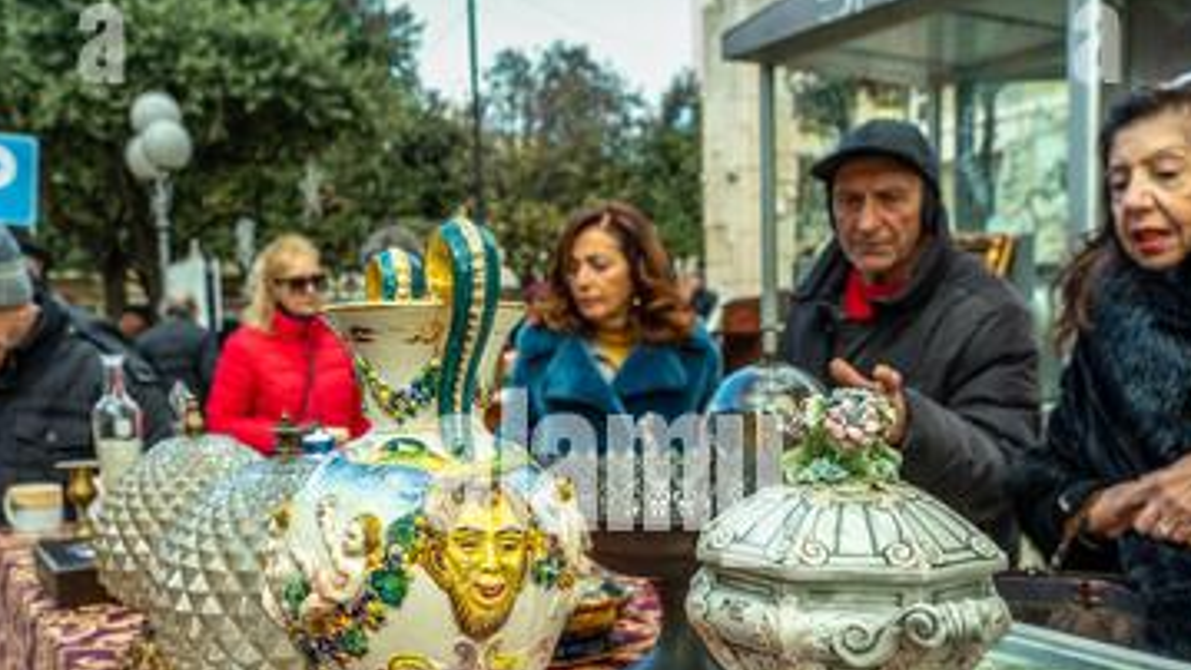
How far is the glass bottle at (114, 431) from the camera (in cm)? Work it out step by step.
Endpoints: (107, 354), (106, 491)
Actual size ≈ 25.1 cm
Apparent size = √((107 - 106)² + (491 - 354)²) = 137 px
Focal length ≈ 1240 px
Distance from the camera = focal length · actual size / apparent size = 1240 · 25.1 / 137 = 227.2 cm
